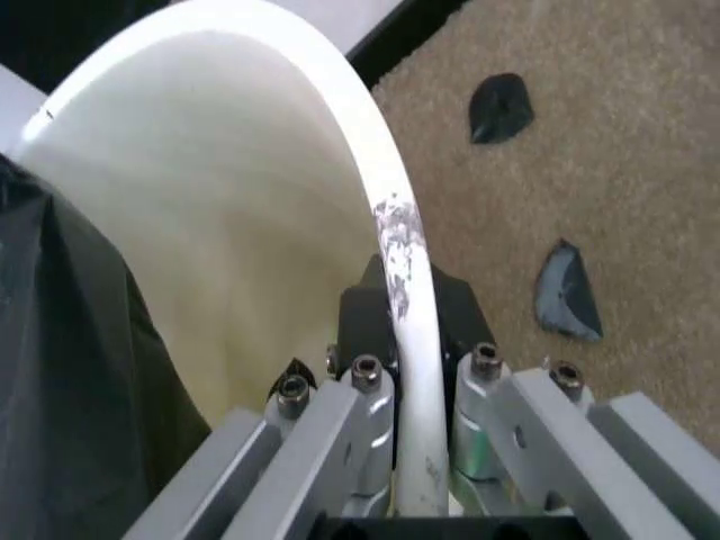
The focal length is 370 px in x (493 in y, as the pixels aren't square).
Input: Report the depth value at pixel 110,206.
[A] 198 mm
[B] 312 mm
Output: [A]
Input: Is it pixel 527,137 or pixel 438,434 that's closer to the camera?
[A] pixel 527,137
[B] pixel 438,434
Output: [B]
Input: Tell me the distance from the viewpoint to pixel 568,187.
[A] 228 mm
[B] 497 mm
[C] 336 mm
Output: [C]
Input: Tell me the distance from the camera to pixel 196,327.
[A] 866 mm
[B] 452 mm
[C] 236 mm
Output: [C]
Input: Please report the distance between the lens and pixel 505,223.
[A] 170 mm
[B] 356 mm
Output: [B]
